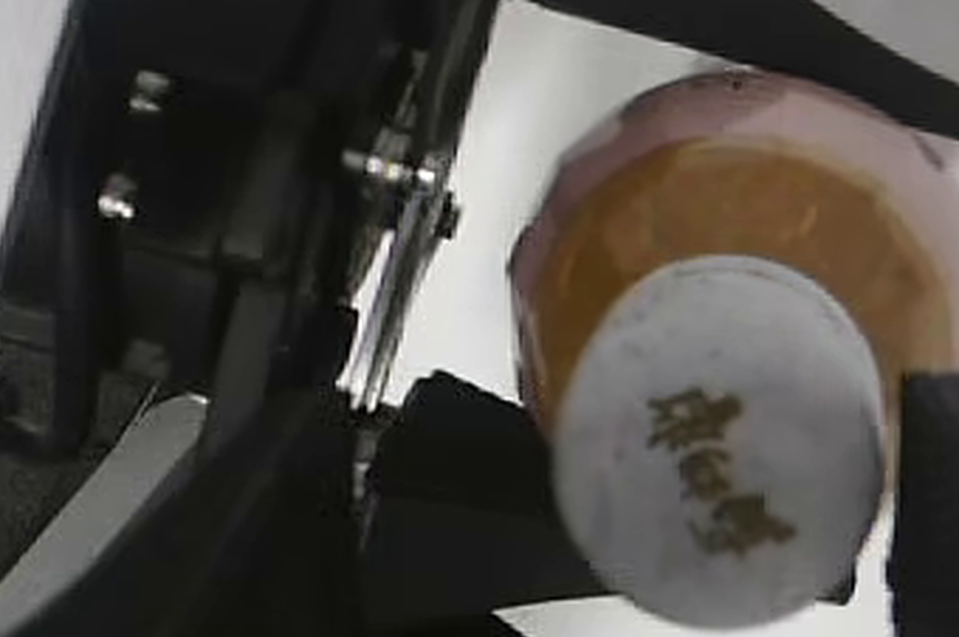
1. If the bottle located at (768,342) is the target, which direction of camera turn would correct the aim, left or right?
right
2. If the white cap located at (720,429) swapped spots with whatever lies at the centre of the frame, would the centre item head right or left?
right
